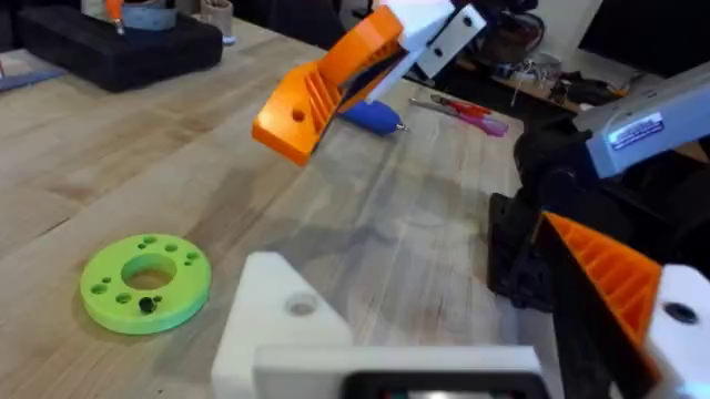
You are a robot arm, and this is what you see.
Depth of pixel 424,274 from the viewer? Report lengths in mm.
About 416 millimeters.
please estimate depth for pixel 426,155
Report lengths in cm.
About 64.0 centimeters.
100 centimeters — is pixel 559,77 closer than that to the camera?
No.
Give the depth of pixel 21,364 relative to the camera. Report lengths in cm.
About 25.5 centimeters.
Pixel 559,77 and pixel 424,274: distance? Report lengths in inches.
About 80.1 inches.
